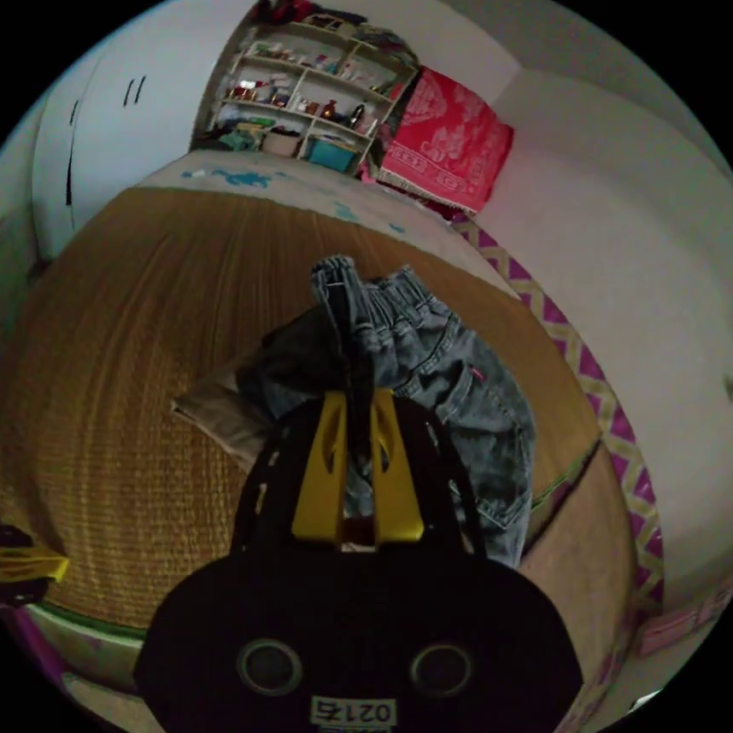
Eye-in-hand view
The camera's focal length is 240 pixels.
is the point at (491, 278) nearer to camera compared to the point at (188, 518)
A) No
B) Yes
A
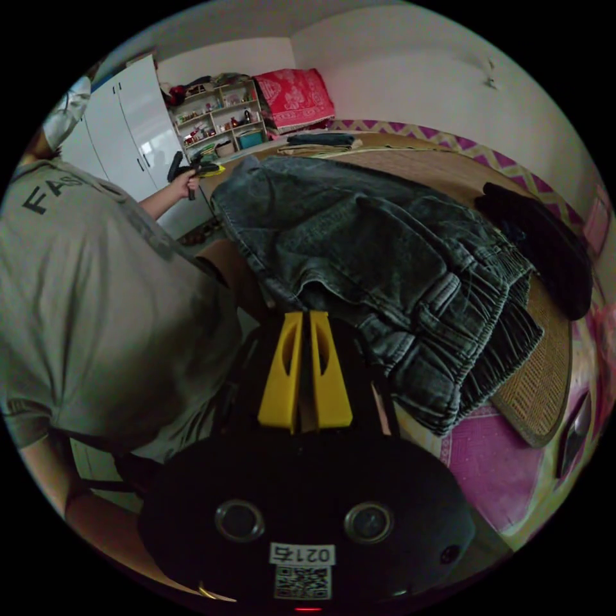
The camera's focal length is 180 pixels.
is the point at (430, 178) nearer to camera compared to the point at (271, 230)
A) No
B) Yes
A
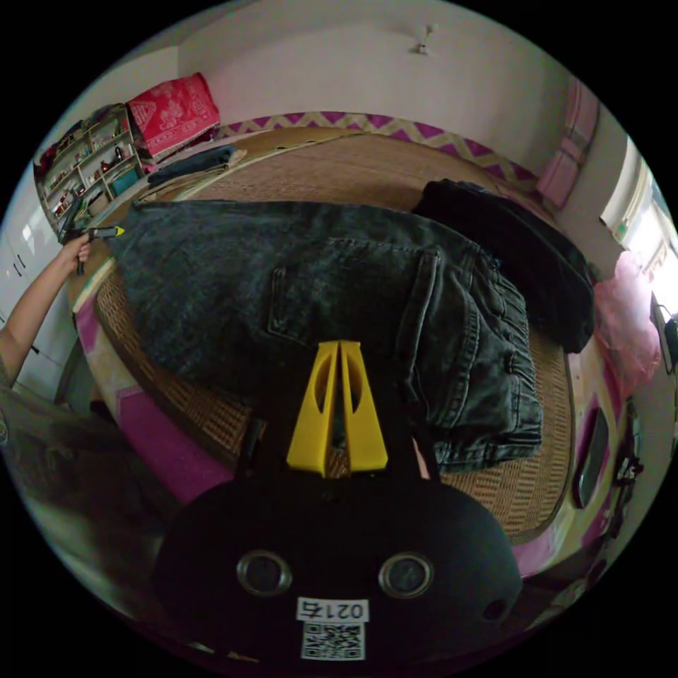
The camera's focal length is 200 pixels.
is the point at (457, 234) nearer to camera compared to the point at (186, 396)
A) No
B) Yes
A
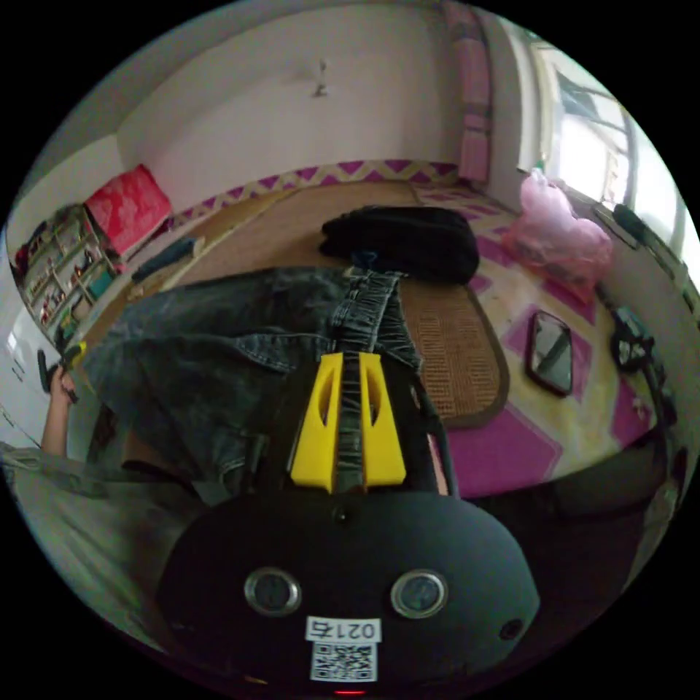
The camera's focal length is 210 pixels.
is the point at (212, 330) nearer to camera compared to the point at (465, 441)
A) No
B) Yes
A
